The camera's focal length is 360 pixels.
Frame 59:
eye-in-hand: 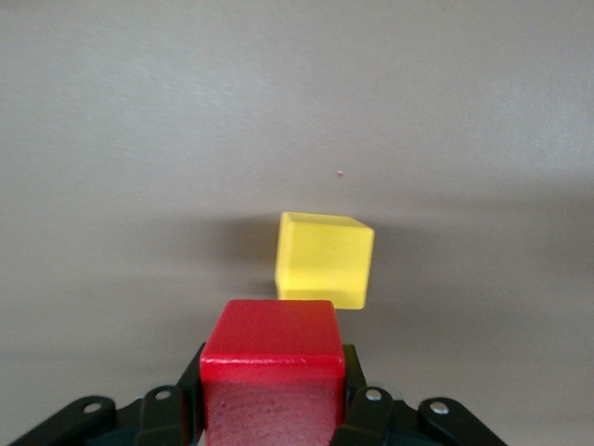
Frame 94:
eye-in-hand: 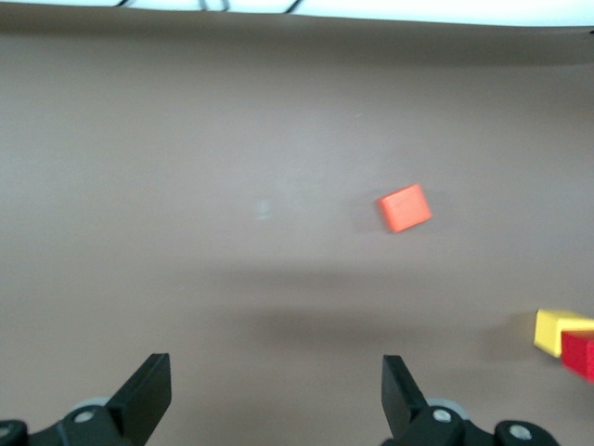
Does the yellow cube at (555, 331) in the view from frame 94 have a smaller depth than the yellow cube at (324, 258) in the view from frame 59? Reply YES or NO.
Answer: NO
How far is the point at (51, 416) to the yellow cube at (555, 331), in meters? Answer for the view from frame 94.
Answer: 0.738
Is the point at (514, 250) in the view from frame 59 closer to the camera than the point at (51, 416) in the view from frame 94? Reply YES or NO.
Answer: YES
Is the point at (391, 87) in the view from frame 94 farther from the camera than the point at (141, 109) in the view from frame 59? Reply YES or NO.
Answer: YES
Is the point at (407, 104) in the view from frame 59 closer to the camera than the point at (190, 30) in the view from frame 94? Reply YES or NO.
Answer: YES
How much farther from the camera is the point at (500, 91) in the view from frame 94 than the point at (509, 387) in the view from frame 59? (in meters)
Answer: 0.219
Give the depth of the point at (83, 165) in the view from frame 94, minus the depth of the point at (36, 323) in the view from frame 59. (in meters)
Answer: 0.293
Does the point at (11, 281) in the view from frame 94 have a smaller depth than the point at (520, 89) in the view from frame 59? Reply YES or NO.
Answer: NO
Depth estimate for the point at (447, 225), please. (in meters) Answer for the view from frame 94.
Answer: 0.514
